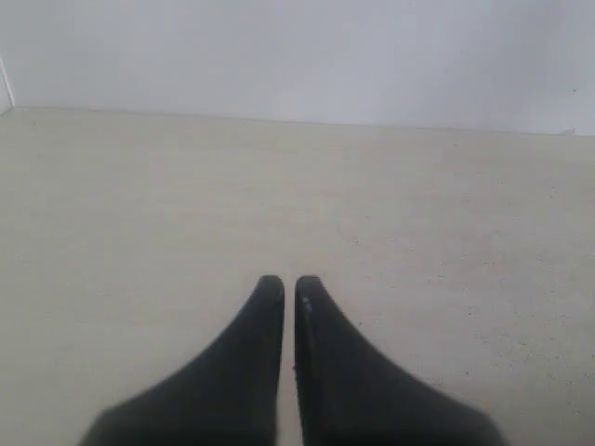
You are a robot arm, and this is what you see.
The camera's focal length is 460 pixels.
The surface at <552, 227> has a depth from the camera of 424mm.
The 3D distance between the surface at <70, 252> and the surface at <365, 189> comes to 278mm.
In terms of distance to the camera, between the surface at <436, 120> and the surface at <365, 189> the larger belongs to the surface at <436, 120>.
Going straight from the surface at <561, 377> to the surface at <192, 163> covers 386mm.
